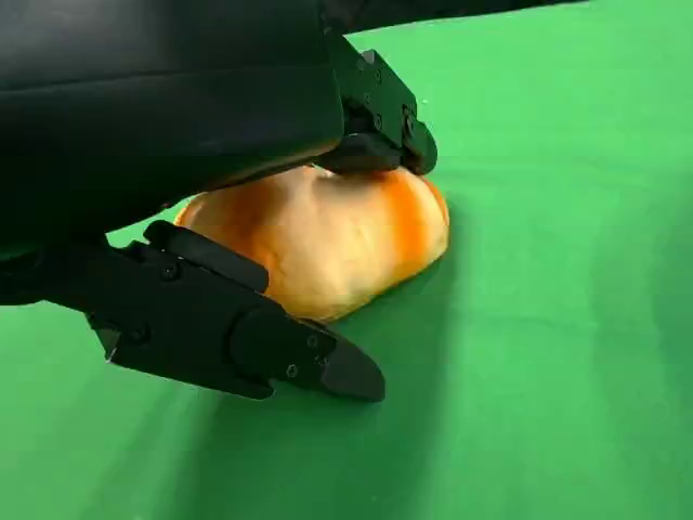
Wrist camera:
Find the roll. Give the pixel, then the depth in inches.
column 324, row 232, 5.5 inches
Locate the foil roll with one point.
Not in this picture
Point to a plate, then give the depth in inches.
Not in the image
